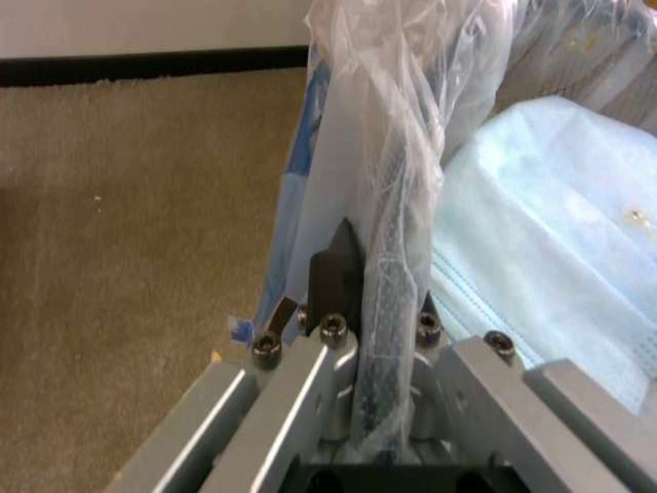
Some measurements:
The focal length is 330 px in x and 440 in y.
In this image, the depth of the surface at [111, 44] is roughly 82 centimetres.
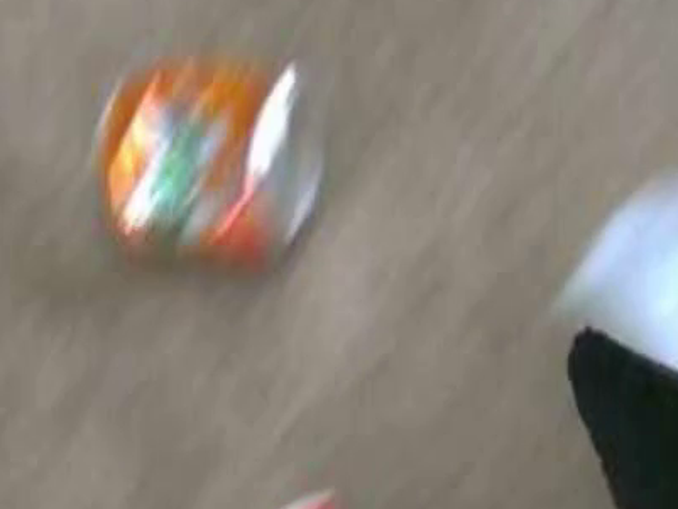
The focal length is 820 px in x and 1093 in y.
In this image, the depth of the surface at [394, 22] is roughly 46 centimetres.
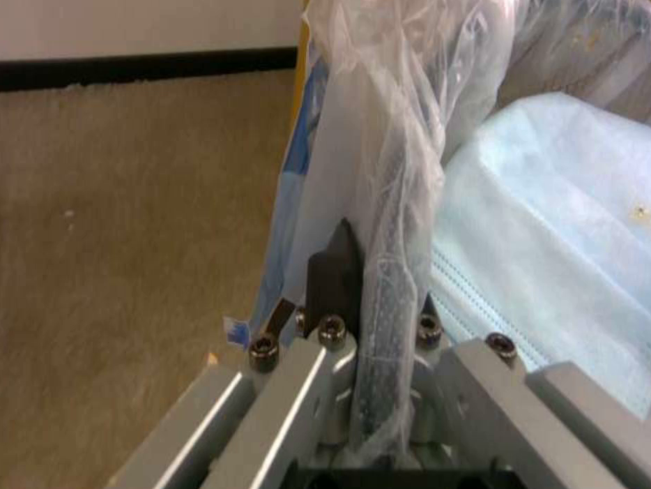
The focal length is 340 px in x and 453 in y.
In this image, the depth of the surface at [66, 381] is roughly 49 centimetres.
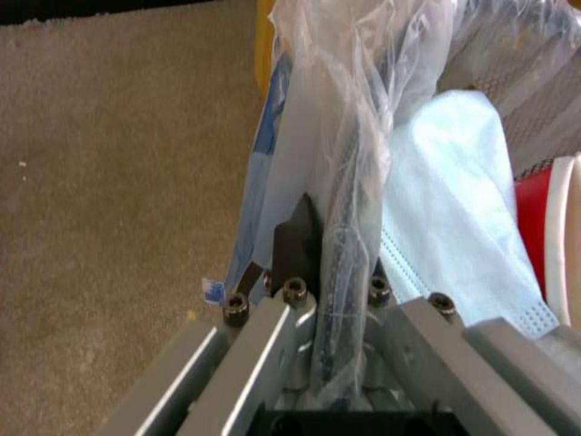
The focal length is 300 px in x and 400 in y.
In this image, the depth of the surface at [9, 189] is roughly 52 centimetres.
